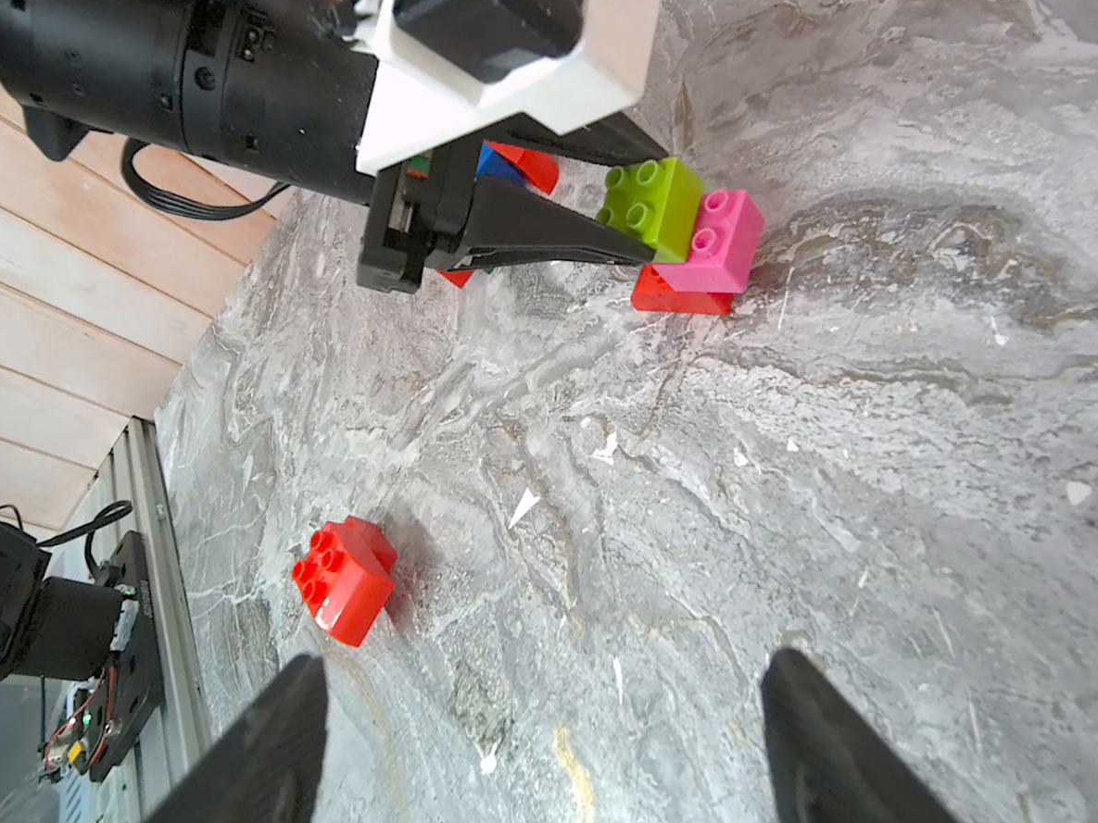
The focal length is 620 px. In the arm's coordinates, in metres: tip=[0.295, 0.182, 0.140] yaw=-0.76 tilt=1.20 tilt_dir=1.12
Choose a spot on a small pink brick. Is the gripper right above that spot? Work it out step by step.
Small pink brick: pixel (729, 220)
Where the gripper would land: (835, 754)
Error right in the picture ~ 0.017 m (as if seen from straight overhead; perspective puts the point's pixel left of the landing spot)
Error up in the picture ~ 0.152 m
Picture right, in the arm's axes = (cos(yaw), sin(yaw)) = (cos(-0.76), sin(-0.76)) = (0.725, -0.689)
Picture up, in the arm's axes = (-sin(yaw), cos(yaw)) = (0.689, 0.725)
Move = error right * picture right + error up * picture up = 0.017 * (0.725, -0.689) + 0.152 * (0.689, 0.725) = (0.117, 0.098) m
Goal = tip + move = (0.295, 0.182) + (0.117, 0.098) = (0.412, 0.280) m
Distance to move = sqrt(0.117**2 + 0.098**2) = 0.153 m
Lined up (within 0.02 m)? 0.153 >= 0.02, so no
